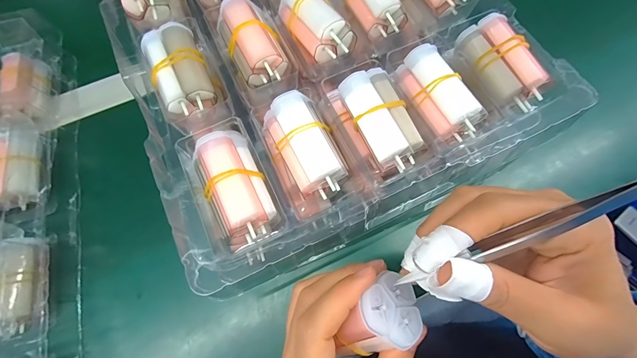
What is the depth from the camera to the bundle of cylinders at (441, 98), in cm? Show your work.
Opposite edges: (409, 52), (473, 137)
Real size across the view ≈ 7.2 cm
Apparent size = √((473 − 409)² + (137 − 52)²) = 106 px
Focal length ≈ 310 px
Distance = focal length × real size / apparent size = 310 × 7.2 / 106 = 21.1 cm
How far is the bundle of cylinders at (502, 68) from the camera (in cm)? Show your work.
Opposite edges: (473, 25), (528, 111)
Real size across the view ≈ 7.1 cm
Apparent size = √((528 − 473)² + (111 − 25)²) = 102 px
Distance = focal length × real size / apparent size = 310 × 7.1 / 102 = 21.6 cm
